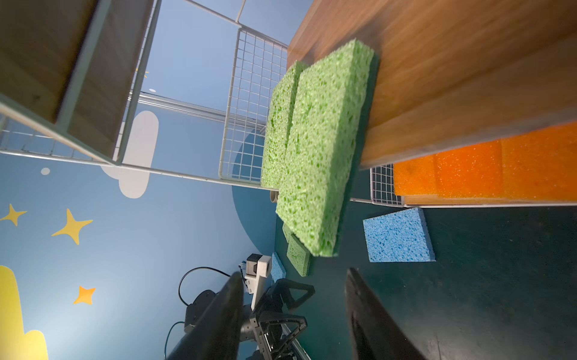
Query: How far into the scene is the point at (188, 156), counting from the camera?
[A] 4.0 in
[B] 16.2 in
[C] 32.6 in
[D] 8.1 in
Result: C
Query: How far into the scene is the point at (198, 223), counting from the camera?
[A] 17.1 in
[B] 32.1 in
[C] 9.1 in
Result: B
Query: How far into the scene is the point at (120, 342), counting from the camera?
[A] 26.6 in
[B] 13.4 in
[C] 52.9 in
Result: A
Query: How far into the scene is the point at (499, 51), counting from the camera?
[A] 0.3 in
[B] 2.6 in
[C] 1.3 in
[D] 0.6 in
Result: B
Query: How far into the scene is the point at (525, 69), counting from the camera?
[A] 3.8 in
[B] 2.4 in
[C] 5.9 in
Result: B
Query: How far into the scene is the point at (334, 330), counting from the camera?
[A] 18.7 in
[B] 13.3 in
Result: A
